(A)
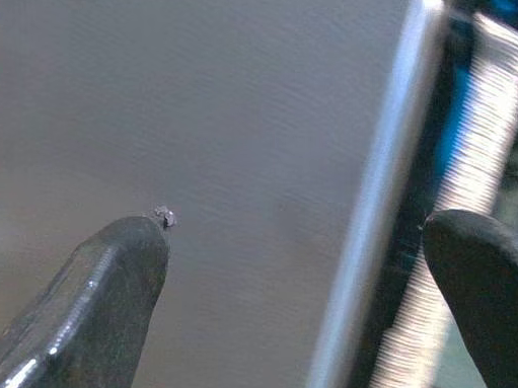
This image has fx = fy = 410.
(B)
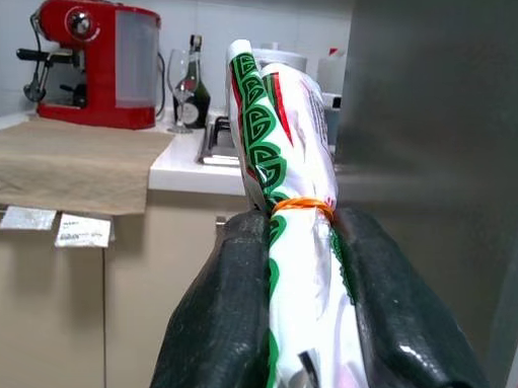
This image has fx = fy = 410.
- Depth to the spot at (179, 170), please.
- 66.5 cm
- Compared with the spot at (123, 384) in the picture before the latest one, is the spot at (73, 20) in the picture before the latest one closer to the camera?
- no
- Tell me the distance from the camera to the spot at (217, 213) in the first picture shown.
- 17.7 cm
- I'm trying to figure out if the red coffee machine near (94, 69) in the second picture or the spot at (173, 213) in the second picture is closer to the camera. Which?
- the spot at (173, 213) in the second picture
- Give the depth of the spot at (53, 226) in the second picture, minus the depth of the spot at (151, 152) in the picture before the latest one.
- 47.3 cm
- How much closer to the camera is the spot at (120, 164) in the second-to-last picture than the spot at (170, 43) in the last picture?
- 89.0 cm
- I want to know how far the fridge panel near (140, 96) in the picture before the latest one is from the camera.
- 17.7 cm
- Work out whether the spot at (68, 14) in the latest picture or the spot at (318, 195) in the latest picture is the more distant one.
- the spot at (68, 14) in the latest picture
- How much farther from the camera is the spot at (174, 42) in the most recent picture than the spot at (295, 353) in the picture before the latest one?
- 89.6 cm
